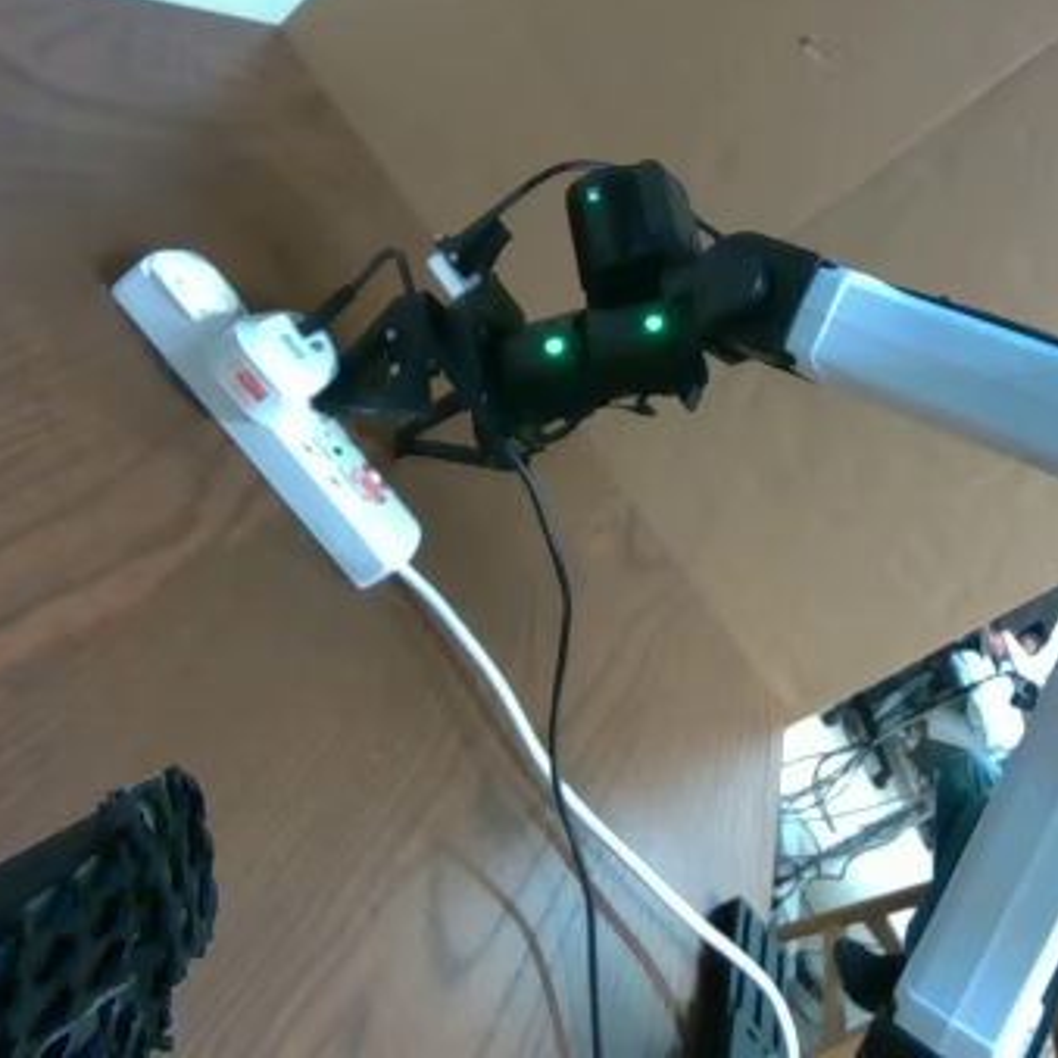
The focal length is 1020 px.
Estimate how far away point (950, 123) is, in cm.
83.8
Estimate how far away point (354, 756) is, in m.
0.487
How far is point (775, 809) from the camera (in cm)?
88.7
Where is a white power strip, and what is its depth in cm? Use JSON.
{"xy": [176, 294], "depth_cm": 51.9}
